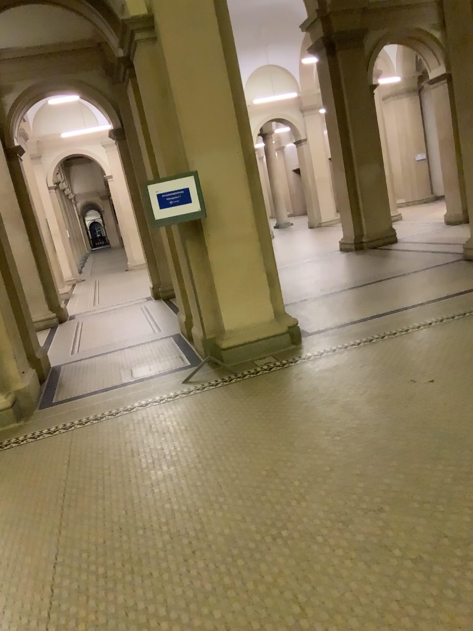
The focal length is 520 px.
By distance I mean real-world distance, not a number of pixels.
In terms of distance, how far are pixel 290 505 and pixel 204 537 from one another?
1.44 feet

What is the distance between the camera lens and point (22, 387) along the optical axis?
479 cm

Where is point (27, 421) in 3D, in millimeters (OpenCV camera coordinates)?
(-1800, 976, 4520)

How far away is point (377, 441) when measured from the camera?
9.72 ft

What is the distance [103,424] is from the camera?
4109 millimetres

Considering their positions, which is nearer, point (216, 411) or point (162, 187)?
point (216, 411)

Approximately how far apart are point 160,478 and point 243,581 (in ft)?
3.56

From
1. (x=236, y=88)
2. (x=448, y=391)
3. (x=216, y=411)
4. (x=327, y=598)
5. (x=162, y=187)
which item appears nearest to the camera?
(x=327, y=598)

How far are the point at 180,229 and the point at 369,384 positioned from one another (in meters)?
2.27

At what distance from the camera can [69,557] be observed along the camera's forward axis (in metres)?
2.48

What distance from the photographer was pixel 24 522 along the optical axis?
287 centimetres

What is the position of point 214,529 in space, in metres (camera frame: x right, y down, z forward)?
(-0.10, 1.04, 2.46)

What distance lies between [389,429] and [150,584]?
1.60 metres

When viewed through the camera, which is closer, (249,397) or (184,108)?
(249,397)

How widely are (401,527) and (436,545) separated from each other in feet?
0.55

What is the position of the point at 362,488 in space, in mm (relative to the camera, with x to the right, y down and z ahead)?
(618, 874, 2549)

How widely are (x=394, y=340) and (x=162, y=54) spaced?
3246mm

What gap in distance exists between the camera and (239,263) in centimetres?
497

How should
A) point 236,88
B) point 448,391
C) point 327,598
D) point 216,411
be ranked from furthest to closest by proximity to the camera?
1. point 236,88
2. point 216,411
3. point 448,391
4. point 327,598

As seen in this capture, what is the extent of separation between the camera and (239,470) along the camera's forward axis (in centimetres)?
297

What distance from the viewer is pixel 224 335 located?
4.95 meters

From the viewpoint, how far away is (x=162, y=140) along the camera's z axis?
499 cm

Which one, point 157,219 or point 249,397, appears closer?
point 249,397
